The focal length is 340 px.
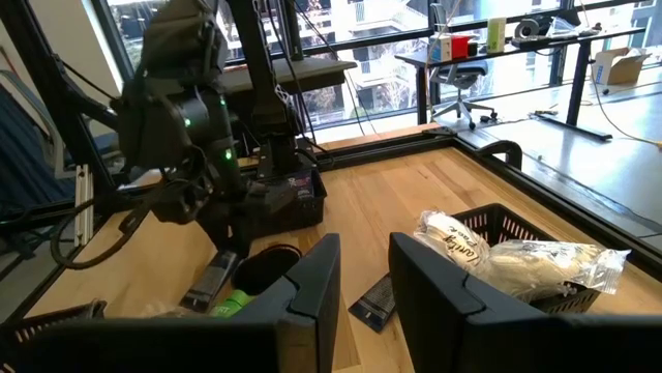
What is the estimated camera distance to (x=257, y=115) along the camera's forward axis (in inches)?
24.90

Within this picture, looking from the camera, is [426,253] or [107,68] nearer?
[426,253]

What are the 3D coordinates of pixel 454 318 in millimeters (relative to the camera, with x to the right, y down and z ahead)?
(21, 24, 61)

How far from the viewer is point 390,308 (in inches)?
13.66

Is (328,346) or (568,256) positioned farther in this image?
(568,256)

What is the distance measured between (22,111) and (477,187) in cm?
320.4

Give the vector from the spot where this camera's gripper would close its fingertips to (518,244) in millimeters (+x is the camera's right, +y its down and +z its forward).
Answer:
(158, 35, 202)

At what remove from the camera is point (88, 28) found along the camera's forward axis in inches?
110.66

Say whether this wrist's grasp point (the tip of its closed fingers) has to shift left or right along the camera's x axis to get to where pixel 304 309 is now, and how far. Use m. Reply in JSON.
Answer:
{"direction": "left", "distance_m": 0.016}

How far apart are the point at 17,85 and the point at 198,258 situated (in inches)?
112.81

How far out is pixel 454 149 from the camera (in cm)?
71.8

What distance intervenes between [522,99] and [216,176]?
386.4cm

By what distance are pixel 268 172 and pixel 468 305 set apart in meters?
0.646

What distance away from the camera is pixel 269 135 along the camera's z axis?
66.7cm

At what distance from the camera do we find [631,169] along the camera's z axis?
84.11 inches

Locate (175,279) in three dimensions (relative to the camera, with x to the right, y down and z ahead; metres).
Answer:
(-0.219, 0.125, 0.450)

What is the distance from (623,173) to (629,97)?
179.7 centimetres

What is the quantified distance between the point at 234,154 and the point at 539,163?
255.2 centimetres

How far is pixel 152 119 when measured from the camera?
0.291 metres

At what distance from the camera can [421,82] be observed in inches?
96.91

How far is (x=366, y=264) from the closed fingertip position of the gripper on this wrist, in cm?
32.8

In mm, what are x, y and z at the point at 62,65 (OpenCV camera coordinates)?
(-461, -202, 557)

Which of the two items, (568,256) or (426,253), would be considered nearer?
(426,253)

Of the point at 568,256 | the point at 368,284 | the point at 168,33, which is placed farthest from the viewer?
the point at 368,284

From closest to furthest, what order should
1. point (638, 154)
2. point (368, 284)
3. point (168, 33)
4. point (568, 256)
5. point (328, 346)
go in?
point (328, 346)
point (568, 256)
point (168, 33)
point (368, 284)
point (638, 154)

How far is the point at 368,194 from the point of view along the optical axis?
1.948 ft

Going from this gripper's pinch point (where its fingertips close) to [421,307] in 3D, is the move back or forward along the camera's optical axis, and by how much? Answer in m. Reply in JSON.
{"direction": "back", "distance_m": 0.032}
